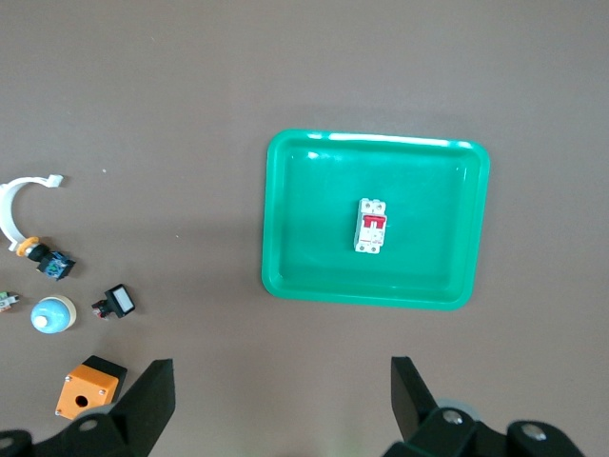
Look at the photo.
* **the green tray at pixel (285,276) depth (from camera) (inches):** 24
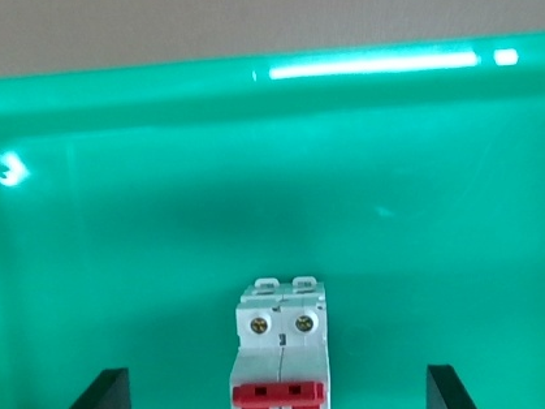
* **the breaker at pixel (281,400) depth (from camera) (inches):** 7
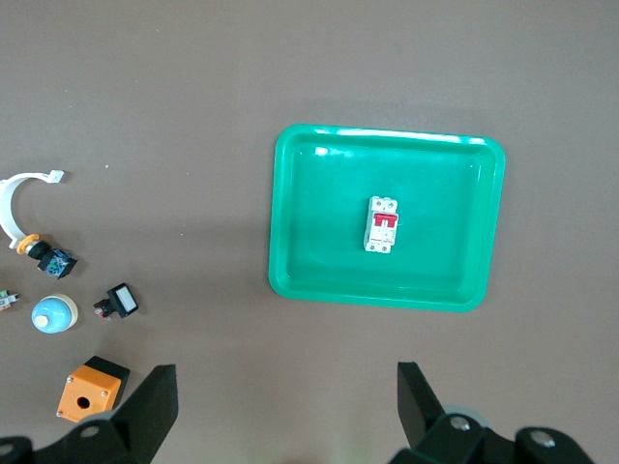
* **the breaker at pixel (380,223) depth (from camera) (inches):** 20
